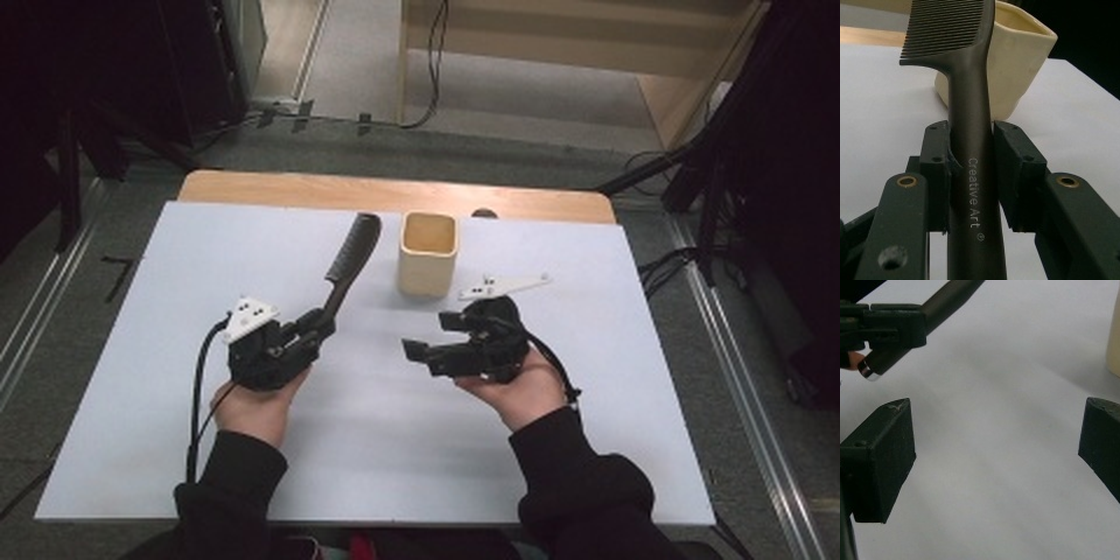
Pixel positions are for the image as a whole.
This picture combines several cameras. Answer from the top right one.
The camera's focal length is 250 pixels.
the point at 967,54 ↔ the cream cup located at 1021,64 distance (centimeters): 14
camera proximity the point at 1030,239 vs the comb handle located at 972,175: comb handle located at 972,175
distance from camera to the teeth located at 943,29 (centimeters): 13
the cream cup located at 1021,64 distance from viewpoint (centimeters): 24
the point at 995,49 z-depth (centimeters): 22
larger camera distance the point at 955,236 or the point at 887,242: point at 955,236
